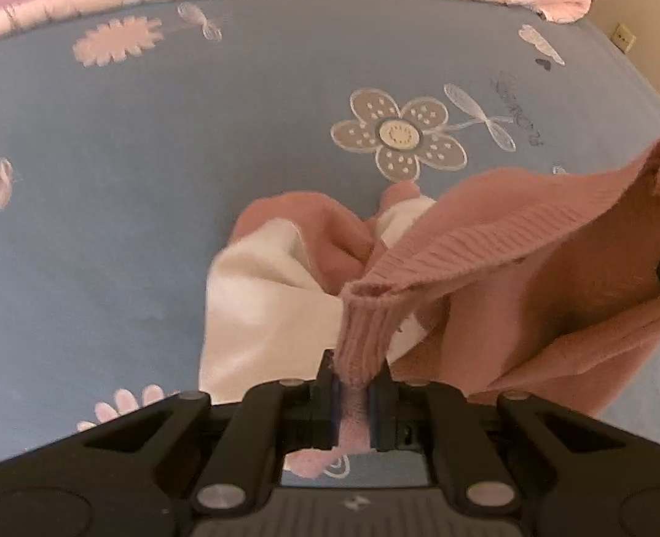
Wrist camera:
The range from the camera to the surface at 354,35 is 0.68 m.
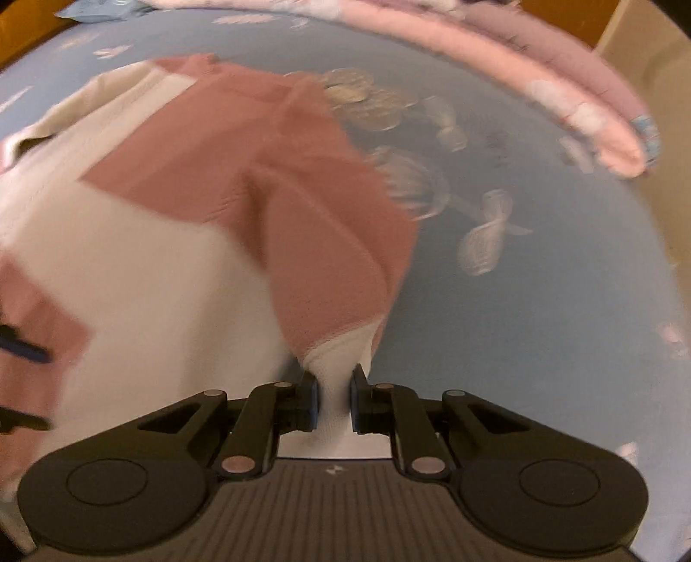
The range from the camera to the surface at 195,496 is 0.05 m.
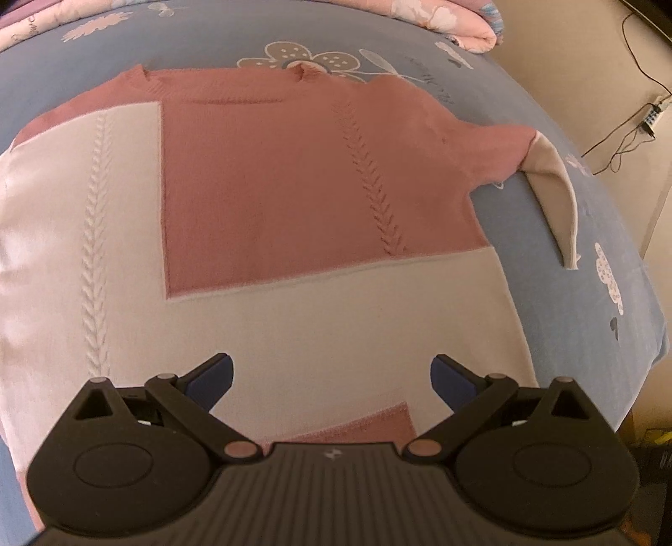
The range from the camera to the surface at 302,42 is 0.37 m.
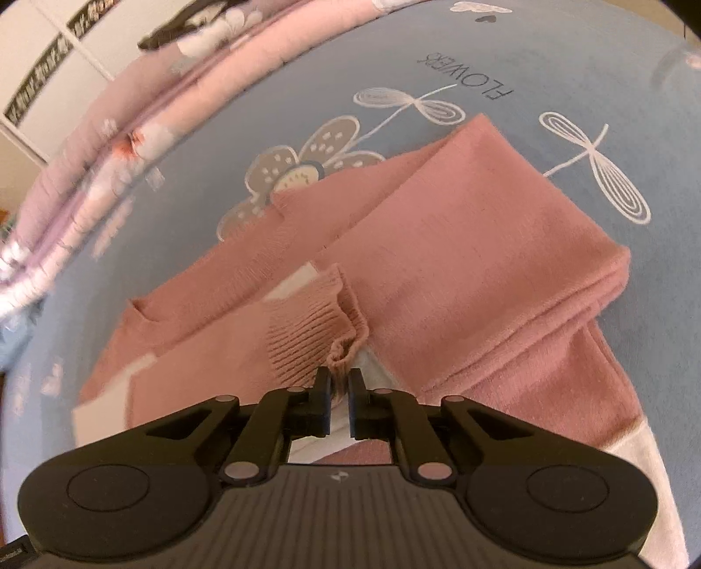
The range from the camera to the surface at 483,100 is 0.23 m.
